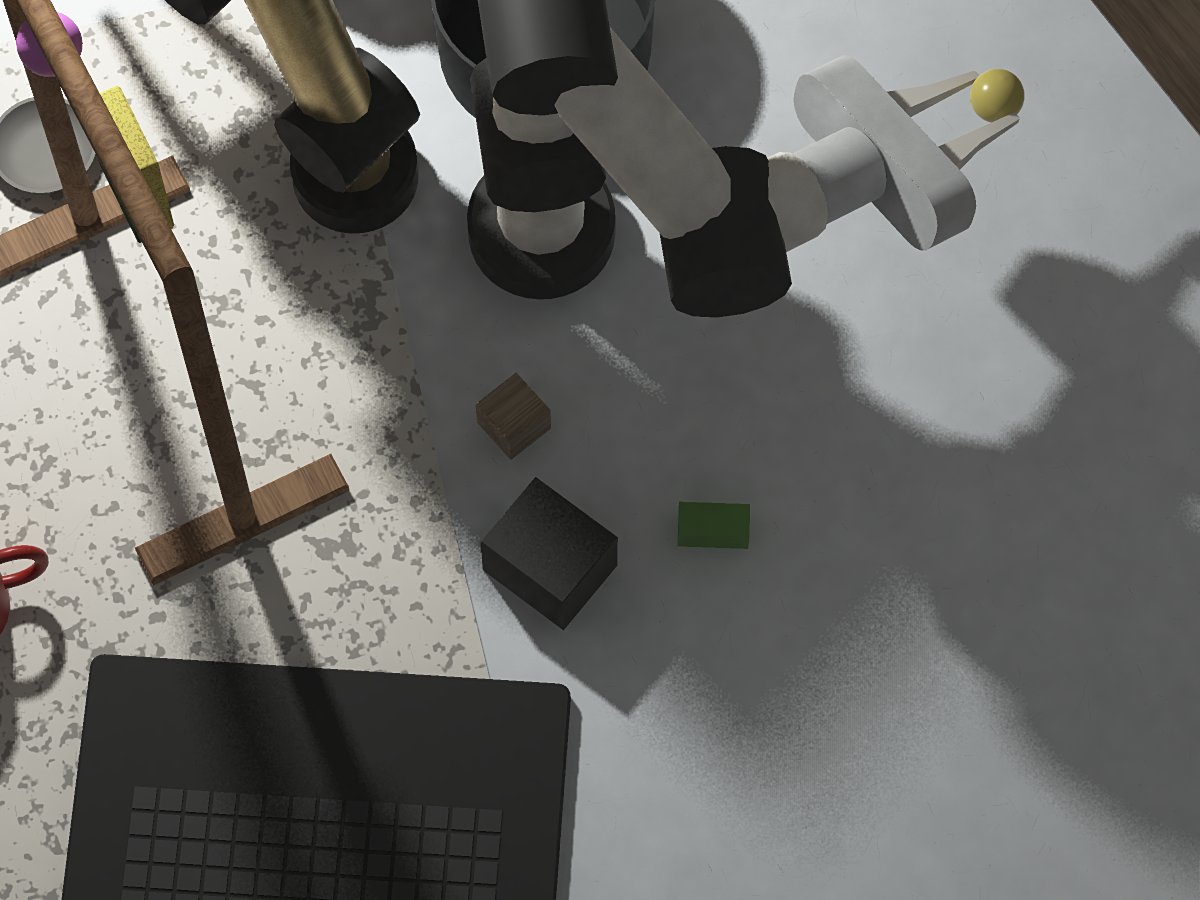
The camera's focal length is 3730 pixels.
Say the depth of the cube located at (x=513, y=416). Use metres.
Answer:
approx. 2.74 m
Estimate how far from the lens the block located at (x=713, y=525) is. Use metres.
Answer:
approx. 2.72 m
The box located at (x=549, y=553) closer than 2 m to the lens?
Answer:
no
